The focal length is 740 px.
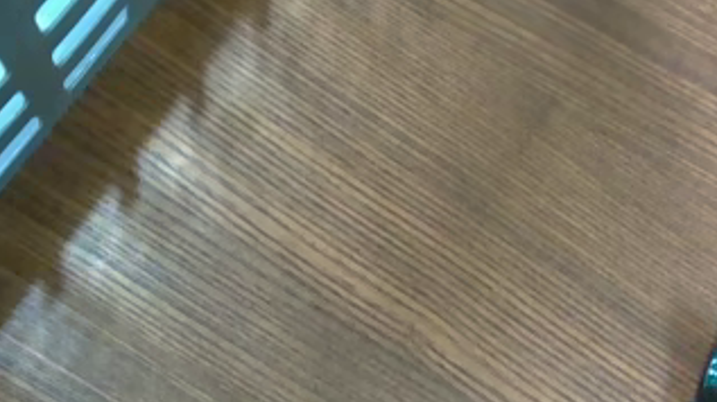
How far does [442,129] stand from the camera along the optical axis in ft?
0.815

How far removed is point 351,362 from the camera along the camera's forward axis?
0.229 metres

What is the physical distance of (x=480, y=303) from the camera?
0.784 ft

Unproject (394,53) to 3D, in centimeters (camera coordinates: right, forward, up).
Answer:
(1.2, 25.1, 5.1)

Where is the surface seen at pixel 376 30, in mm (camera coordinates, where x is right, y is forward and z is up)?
(6, 252, 59)

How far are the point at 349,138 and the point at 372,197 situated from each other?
0.069 ft

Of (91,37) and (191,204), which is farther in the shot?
(191,204)

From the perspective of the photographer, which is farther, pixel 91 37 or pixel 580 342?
pixel 580 342

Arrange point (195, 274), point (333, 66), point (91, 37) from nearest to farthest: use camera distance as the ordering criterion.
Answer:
point (91, 37) → point (195, 274) → point (333, 66)

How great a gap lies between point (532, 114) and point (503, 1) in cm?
4.3

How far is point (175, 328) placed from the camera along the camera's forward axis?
0.222m

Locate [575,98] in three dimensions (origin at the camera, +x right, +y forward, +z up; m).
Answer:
(0.075, 0.259, 0.036)

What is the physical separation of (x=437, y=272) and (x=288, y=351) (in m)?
0.054

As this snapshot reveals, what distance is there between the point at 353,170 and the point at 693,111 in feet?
0.404

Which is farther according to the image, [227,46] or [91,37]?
[227,46]

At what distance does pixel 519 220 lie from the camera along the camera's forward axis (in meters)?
0.247

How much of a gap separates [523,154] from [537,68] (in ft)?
0.105

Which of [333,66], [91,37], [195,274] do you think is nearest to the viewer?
[91,37]

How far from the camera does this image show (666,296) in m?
0.250

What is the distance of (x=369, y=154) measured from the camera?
0.243 metres

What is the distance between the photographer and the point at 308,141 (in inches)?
9.46

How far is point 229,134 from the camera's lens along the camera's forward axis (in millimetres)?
236

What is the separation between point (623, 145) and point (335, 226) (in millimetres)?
104
